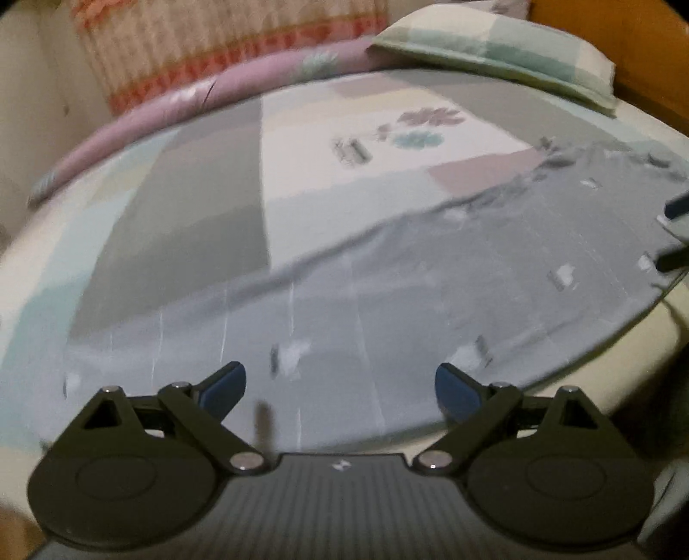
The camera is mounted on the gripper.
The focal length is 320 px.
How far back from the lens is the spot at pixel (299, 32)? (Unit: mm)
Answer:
1784 mm
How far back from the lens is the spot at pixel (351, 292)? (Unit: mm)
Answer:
211 mm
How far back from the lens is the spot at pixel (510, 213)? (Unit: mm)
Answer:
242 mm
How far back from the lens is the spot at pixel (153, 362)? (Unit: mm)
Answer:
197 mm
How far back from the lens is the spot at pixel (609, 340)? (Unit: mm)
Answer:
153 mm
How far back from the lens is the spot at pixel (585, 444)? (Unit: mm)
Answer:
52 mm
